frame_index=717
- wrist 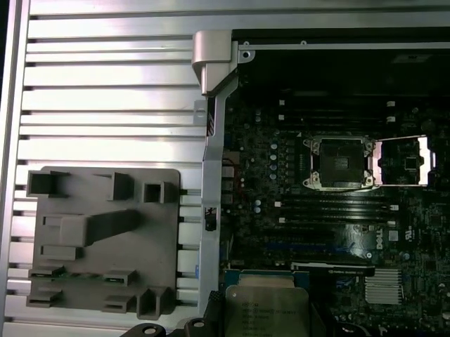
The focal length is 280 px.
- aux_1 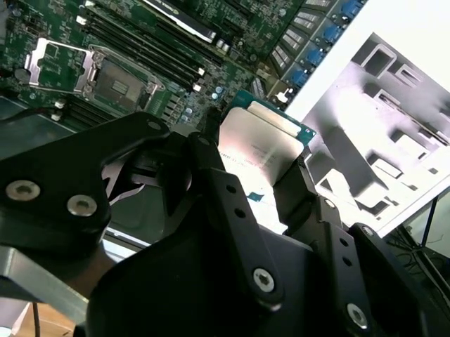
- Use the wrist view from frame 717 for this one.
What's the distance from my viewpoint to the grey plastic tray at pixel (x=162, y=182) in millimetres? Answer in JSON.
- {"value_mm": 364}
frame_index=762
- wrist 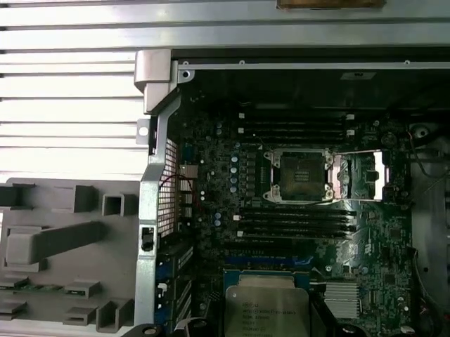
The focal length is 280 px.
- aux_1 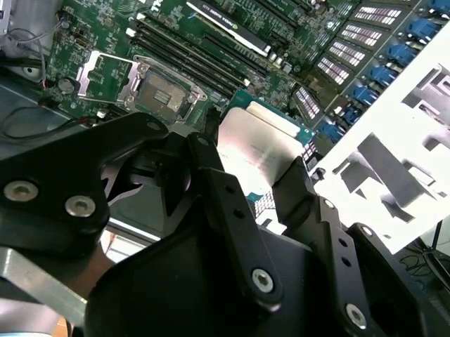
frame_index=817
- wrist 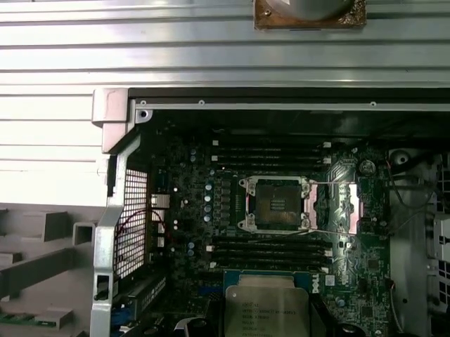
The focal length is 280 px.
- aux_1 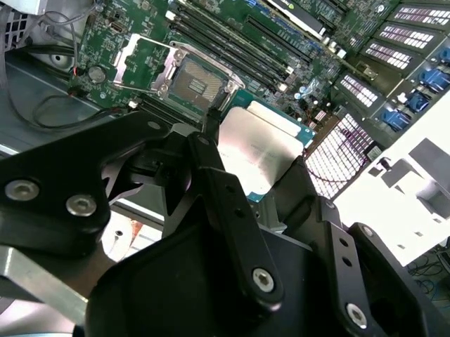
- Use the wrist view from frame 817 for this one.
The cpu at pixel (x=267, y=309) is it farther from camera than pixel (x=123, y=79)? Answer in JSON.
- {"value": false}
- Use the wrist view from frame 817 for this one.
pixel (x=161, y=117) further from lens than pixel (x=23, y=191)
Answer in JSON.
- {"value": false}
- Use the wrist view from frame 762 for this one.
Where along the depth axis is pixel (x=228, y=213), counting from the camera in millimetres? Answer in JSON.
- {"value_mm": 373}
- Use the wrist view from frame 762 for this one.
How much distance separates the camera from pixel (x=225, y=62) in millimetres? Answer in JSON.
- {"value_mm": 237}
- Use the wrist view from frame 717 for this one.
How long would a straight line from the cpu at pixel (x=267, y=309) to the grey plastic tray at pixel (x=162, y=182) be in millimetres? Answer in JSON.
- {"value_mm": 251}
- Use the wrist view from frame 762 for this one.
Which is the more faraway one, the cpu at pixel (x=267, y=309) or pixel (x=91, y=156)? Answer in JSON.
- {"value": "pixel (x=91, y=156)"}
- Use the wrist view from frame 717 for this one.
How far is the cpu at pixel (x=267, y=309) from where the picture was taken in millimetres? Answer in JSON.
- {"value_mm": 142}
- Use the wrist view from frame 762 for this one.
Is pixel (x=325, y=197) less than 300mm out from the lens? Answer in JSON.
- {"value": false}
